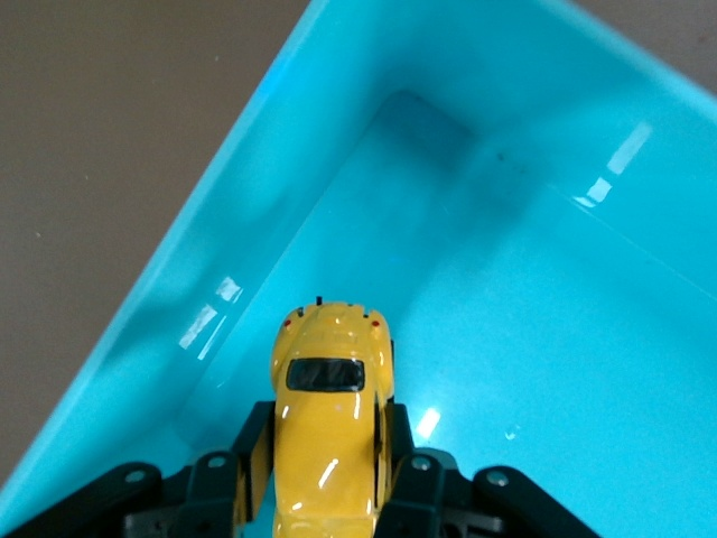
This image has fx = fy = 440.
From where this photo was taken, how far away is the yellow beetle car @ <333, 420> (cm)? Close to 13.3 cm.
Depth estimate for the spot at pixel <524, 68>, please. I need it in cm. I'd estimate 14.8 cm.
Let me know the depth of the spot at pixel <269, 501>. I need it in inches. About 6.6 in.
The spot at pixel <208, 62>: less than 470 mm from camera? Yes.
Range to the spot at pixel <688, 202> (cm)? Approximately 15.7 cm.
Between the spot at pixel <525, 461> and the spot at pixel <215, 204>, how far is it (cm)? It's about 20.2 cm.
